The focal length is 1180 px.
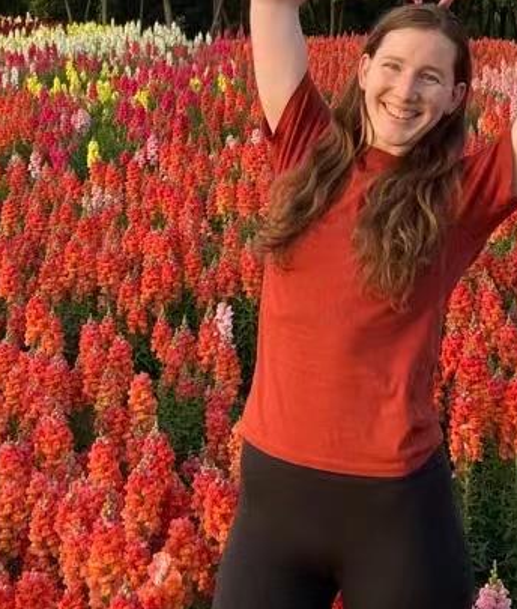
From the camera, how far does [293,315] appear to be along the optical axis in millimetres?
2758

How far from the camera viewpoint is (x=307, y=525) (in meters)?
2.64

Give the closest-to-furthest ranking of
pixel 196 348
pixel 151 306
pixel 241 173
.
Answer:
1. pixel 196 348
2. pixel 151 306
3. pixel 241 173

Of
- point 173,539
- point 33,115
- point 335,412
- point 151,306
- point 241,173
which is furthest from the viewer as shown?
point 33,115

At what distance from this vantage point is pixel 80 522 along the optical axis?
3.93 metres

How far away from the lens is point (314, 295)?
2.73 metres

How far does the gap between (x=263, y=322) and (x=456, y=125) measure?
0.67 metres

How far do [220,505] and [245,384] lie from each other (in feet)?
8.63

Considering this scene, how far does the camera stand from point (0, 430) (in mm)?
4968

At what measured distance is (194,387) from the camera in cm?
574

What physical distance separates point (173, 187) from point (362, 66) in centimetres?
622

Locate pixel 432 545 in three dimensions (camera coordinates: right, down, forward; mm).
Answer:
(378, 523, 2625)

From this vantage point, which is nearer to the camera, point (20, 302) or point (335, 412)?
point (335, 412)

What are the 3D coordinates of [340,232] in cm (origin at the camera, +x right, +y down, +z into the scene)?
(19, -17, 275)

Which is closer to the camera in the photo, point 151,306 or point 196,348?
point 196,348

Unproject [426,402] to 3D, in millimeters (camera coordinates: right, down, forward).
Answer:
(385, 223, 2747)

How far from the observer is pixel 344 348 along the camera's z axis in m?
2.69

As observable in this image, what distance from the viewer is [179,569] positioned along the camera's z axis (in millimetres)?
3939

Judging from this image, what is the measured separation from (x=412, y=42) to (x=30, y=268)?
5232 millimetres

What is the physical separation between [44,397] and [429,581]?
2569 millimetres

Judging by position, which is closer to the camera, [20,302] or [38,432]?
[38,432]

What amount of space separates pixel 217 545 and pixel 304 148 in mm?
1701

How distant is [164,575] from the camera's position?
3695mm
